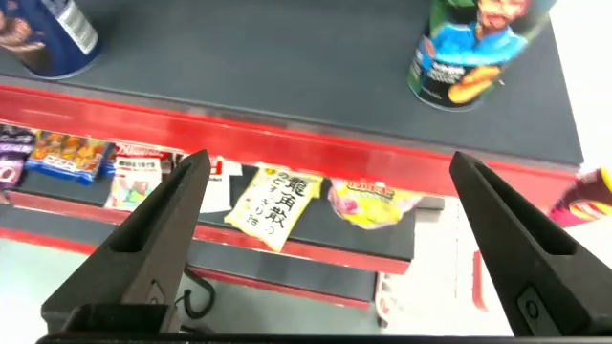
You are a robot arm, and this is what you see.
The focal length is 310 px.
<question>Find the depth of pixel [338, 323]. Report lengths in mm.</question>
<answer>Looks like 1024 millimetres.</answer>
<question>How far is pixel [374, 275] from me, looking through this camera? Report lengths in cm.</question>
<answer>Estimated at 97.7 centimetres.</answer>
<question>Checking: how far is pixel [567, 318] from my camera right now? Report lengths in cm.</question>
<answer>It's roughly 6.7 centimetres from the lens.</answer>
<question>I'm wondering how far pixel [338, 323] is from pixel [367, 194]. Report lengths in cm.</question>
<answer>That's roughly 65.3 centimetres.</answer>
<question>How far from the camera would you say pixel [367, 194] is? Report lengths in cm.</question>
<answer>The camera is 55.1 centimetres from pixel [367, 194].</answer>
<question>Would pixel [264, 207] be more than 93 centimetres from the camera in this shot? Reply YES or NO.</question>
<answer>NO</answer>
